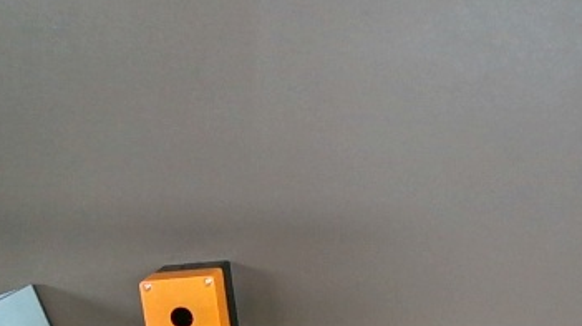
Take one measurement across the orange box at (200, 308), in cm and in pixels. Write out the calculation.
Actual span ≈ 8.5 cm
Edges: (143, 314), (234, 306)
Span in the image = √((234 − 143)² + (314 − 306)²) = 91 px
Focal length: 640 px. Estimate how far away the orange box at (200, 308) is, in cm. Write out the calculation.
Distance = focal length × actual span / span in the image = 640 × 8.5 / 91 = 59.8 cm
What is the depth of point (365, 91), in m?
0.625
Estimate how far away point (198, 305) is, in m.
0.602
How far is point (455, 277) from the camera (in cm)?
65.4
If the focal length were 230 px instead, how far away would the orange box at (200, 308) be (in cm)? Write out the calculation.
Distance = focal length × actual span / span in the image = 230 × 8.5 / 91 = 21.5 cm
